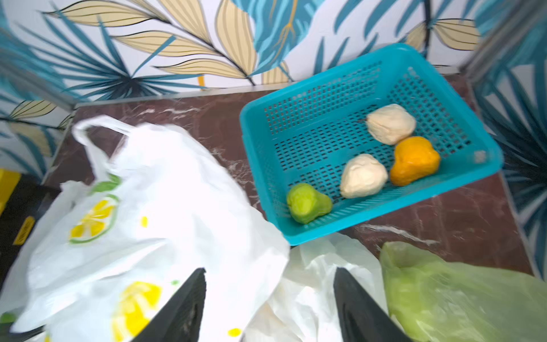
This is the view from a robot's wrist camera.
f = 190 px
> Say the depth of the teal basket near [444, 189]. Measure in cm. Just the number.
27.4
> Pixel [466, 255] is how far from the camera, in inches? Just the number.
13.0
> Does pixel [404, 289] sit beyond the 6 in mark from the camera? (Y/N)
Y.
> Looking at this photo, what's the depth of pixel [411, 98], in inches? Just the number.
15.0
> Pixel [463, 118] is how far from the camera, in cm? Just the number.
30.4
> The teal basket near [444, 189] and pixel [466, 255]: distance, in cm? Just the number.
15.4
